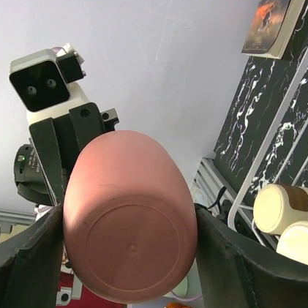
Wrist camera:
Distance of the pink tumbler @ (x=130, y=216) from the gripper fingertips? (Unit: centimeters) The fingertips are 4.2 centimeters from the pink tumbler @ (x=130, y=216).
